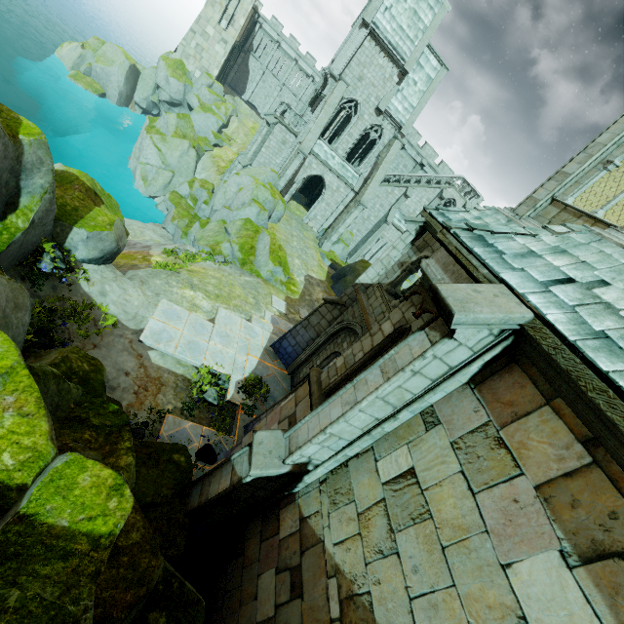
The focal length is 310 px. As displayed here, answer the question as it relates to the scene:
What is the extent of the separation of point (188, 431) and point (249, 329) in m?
5.71

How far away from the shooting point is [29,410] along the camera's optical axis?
3686mm

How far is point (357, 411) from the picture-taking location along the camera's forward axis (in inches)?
185

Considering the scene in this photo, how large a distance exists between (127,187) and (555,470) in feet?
123

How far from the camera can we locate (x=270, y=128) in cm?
2880

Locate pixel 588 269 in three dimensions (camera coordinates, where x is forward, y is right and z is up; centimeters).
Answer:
(411, 364, 56)

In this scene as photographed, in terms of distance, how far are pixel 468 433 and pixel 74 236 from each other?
11.2 meters

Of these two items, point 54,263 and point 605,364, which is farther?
point 54,263

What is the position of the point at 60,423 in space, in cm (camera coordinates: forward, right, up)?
(492, -396, -176)

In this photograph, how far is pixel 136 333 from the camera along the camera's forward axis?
10.3 m

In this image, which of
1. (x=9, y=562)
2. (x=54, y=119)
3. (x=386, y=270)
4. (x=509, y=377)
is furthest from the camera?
(x=54, y=119)

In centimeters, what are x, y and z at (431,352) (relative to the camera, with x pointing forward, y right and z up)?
(410, 157, -53)

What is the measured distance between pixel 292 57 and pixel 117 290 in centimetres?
6098

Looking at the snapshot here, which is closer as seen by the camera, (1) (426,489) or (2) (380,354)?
(1) (426,489)

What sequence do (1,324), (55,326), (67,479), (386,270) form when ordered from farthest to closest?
1. (386,270)
2. (55,326)
3. (1,324)
4. (67,479)

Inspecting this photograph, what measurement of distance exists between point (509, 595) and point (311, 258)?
25.2 meters

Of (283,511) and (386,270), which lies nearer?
(283,511)

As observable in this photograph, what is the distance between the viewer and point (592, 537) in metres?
2.71

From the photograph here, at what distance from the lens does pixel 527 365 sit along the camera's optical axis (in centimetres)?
380

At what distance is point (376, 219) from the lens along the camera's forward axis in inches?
1391

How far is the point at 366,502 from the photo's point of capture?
4684 millimetres

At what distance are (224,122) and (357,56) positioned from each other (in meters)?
24.8

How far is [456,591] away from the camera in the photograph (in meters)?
3.29
